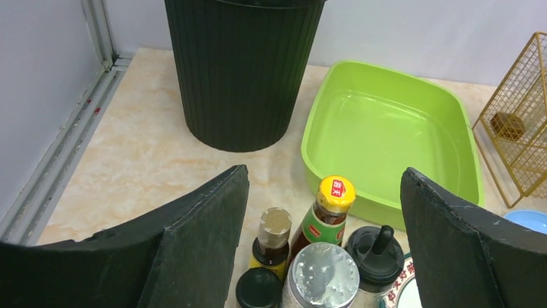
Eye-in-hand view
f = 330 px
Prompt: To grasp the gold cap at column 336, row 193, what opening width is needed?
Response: Just about 3.2 cm.

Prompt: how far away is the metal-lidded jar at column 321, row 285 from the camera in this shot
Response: About 26.1 cm.

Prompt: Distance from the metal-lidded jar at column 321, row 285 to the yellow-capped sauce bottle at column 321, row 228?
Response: My estimate is 5.0 cm.

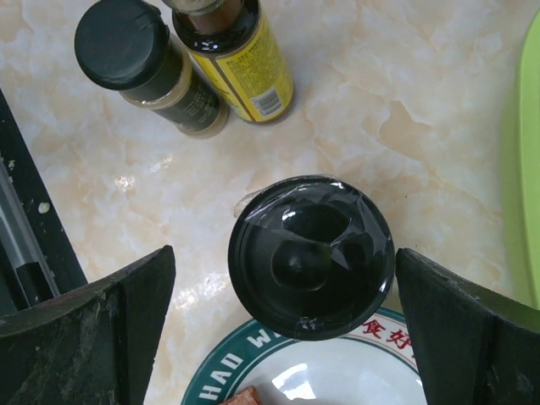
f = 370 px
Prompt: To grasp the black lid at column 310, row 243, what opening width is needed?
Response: Just about 6.0 cm.

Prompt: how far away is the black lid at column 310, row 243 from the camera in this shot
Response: About 13.0 cm.

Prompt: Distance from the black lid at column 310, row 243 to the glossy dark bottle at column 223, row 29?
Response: My estimate is 8.9 cm.

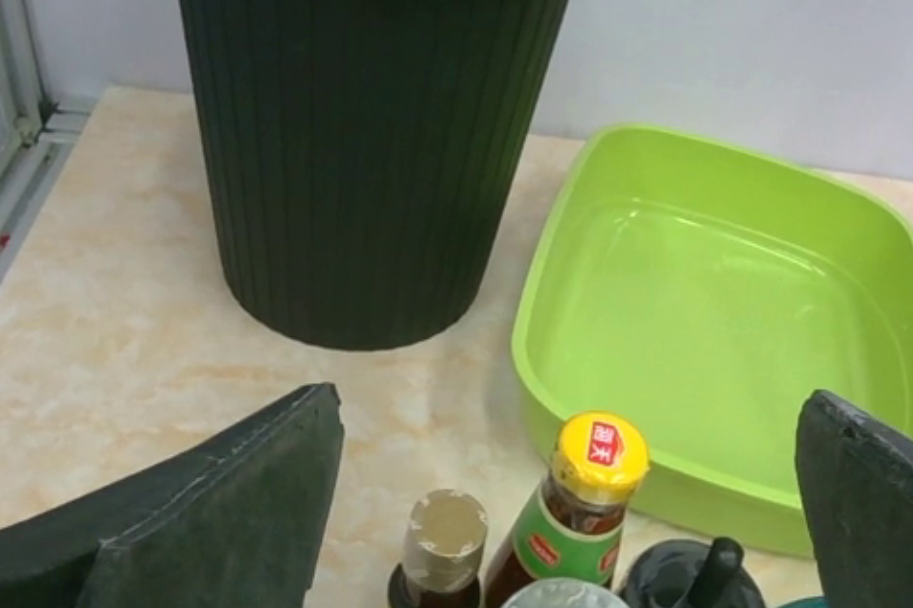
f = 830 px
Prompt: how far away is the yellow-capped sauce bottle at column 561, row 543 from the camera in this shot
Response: About 29.7 cm.

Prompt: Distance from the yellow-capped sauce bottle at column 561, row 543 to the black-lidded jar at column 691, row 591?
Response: My estimate is 7.0 cm.

